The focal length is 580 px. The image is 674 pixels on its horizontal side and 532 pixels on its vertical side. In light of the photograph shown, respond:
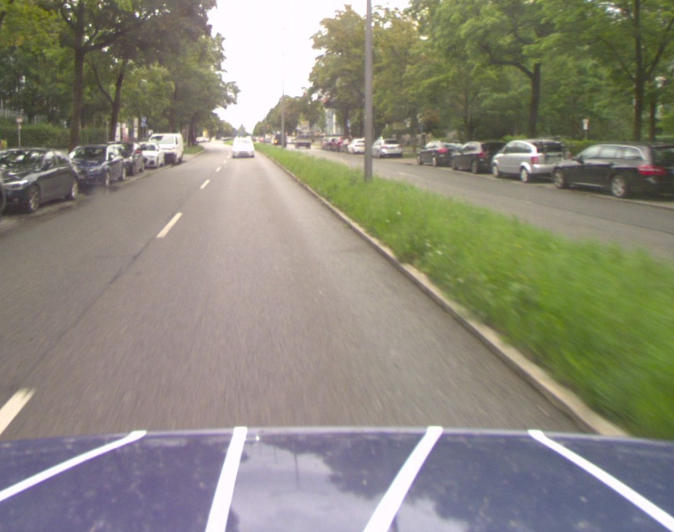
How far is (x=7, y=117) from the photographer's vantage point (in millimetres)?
51905

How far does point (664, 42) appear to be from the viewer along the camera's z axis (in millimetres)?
19105

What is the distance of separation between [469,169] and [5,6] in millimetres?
20065

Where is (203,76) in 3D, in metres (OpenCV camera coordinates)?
(-13.52, -18.69, 54.18)

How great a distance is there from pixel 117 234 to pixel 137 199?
19.5 feet

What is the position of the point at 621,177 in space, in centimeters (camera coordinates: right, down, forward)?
(740, -248, 1671)

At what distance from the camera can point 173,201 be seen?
47.9ft

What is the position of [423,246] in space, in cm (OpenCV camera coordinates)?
(90, -24, 676)

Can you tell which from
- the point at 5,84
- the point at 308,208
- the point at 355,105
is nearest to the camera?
the point at 308,208

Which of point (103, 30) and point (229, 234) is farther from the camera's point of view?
point (103, 30)

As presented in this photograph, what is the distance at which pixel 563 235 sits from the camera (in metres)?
10.5

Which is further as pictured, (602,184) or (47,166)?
(602,184)

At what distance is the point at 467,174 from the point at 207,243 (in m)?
19.4

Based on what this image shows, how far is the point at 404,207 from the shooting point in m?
10.5

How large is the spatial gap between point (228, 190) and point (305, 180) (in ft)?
7.99

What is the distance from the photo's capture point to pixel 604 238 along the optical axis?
34.0ft

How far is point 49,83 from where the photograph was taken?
4656 cm

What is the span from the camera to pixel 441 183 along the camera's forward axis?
816 inches

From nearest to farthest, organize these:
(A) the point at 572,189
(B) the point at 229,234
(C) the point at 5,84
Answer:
(B) the point at 229,234 < (A) the point at 572,189 < (C) the point at 5,84

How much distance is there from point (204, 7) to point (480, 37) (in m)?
11.1

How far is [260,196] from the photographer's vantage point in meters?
15.7

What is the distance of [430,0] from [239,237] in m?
21.2

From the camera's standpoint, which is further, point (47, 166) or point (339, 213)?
point (47, 166)
